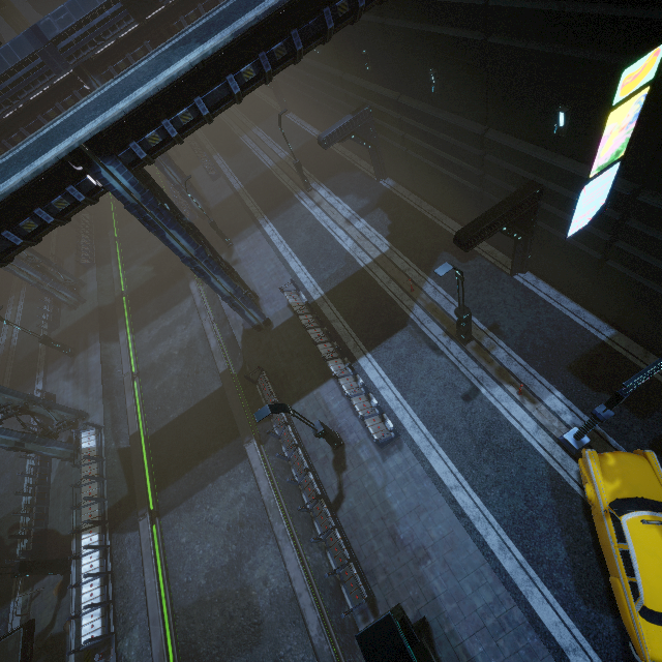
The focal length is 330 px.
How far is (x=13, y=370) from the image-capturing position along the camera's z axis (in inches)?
1093

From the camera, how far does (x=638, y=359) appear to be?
1262cm

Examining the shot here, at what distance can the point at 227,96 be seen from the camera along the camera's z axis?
11.9 metres

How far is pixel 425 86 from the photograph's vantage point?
1475 centimetres

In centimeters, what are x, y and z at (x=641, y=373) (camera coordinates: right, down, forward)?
(635, 88, 677)

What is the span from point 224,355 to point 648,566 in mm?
20317

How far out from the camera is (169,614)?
1473cm

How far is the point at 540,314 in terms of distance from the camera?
1477 cm

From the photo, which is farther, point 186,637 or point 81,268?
point 81,268

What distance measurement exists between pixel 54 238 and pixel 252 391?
37889 mm

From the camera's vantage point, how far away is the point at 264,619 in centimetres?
1358

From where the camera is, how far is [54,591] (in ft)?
53.4

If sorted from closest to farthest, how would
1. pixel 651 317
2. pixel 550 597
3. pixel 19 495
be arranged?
pixel 550 597 → pixel 651 317 → pixel 19 495

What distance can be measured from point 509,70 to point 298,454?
1585cm

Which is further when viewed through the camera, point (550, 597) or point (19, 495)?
point (19, 495)

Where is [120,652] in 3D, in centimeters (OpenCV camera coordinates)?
(-891, 1360, 1402)

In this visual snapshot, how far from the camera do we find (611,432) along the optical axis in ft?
38.7

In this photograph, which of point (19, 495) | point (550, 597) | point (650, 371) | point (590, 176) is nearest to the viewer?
point (650, 371)

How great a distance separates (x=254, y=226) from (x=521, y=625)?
26353 mm

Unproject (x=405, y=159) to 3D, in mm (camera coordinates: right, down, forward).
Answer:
(4468, -10198, 19719)

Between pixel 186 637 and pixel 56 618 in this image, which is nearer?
pixel 186 637

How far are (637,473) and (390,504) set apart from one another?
7.93 metres

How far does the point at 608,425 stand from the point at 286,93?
36.7 m
